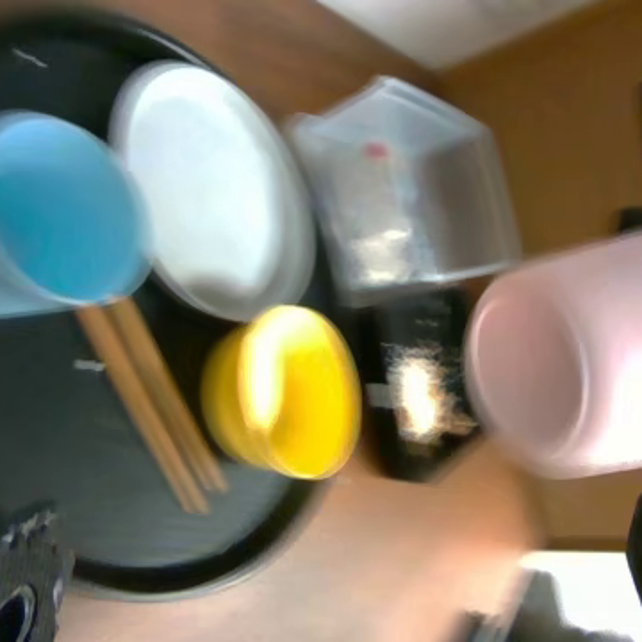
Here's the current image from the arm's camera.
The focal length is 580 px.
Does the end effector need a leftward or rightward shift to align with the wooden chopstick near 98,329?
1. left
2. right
1.
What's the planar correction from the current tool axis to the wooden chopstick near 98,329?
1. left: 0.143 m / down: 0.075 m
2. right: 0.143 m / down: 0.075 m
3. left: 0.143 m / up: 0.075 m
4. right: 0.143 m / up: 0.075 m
1.
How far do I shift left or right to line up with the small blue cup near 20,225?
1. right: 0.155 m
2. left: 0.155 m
2.
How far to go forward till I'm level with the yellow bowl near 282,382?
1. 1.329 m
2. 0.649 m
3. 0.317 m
3.
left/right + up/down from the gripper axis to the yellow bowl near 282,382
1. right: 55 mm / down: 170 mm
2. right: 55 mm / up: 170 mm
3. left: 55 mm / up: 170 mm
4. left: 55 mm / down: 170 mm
4.
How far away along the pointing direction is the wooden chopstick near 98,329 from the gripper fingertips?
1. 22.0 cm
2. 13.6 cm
1.
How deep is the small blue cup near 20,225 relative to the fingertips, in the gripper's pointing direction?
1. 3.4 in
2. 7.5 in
2.
